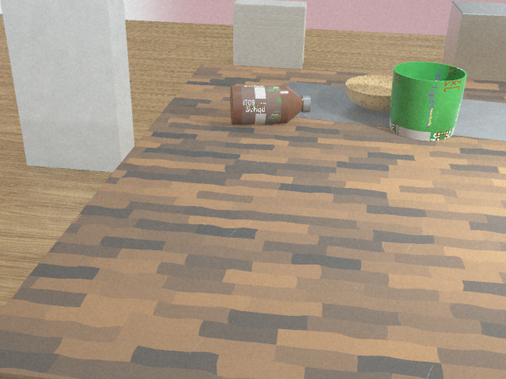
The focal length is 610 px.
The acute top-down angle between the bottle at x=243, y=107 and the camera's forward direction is 83 degrees.
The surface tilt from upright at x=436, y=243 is 90 degrees.
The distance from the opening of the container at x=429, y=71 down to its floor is 0.101 m.
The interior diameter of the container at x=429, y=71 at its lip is 0.115 m.
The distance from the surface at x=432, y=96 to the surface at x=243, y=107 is 0.311 m.
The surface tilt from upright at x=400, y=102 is 2 degrees.
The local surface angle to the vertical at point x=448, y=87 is 0 degrees.
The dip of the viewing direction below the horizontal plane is 27 degrees.
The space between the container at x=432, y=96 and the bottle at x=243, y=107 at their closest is 0.138 m.
